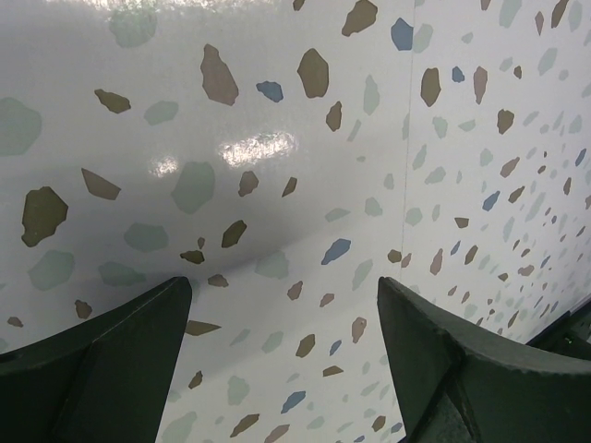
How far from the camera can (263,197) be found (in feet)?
0.511

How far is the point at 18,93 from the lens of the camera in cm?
10.1

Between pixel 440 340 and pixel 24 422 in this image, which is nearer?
pixel 24 422

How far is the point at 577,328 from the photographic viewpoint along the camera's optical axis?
44.8 cm

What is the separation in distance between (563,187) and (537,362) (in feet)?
1.019

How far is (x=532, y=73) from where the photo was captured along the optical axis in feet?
0.730

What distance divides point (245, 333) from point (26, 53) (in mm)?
139

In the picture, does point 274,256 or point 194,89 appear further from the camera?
point 274,256

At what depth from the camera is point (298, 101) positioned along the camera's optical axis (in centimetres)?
14.7

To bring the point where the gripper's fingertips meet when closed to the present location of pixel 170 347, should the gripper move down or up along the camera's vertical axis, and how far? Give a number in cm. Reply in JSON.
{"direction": "down", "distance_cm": 1.9}

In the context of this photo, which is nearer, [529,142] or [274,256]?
[274,256]

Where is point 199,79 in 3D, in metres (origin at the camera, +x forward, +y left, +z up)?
(0.124, 0.035, 0.050)

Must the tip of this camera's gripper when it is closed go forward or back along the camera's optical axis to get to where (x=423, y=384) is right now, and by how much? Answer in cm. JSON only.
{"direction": "back", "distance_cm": 5.3}

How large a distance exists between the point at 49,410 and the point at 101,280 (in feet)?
0.246

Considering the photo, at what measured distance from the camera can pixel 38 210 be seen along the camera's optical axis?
0.374ft

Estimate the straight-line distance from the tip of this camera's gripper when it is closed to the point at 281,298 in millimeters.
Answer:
38

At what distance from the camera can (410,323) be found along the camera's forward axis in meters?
0.105

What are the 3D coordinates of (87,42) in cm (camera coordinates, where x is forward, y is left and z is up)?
(10.4, 6.3, 5.3)

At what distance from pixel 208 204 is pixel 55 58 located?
6.6cm

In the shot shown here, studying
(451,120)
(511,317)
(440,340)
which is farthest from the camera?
(511,317)

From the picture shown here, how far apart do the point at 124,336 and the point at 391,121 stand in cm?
14.8

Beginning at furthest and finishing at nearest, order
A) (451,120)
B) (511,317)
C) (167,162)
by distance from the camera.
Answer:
(511,317), (451,120), (167,162)

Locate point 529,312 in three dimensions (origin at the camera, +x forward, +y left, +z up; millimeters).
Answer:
(377, -242, -93)

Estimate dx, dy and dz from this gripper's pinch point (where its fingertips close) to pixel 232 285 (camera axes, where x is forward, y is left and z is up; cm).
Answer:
(1.7, 2.4, -0.4)

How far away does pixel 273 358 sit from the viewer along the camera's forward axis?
198mm

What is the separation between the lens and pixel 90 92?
0.109m

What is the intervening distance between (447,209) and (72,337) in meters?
0.210
